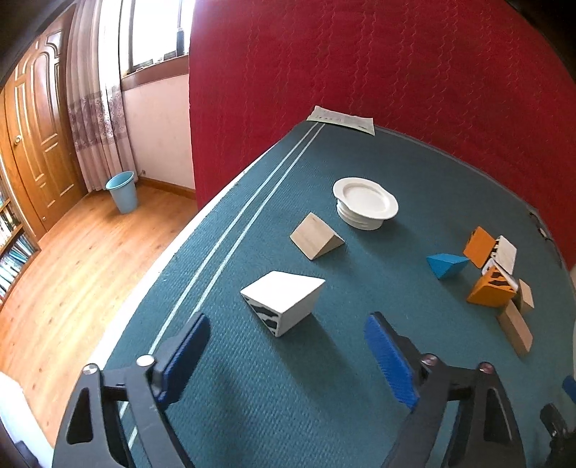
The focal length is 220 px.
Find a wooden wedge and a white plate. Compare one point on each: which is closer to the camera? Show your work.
Wooden wedge: pixel (315, 241), depth ≈ 17.1 cm
White plate: pixel (365, 205), depth ≈ 19.4 cm
Depths: 17.1 < 19.4
Closer to the camera: wooden wedge
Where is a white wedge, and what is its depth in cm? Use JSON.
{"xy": [284, 300], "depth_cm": 10.9}
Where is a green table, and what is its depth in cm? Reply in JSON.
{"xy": [324, 413], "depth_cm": 10.2}
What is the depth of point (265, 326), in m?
0.14
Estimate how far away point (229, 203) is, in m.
0.21
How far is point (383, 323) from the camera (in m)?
0.09
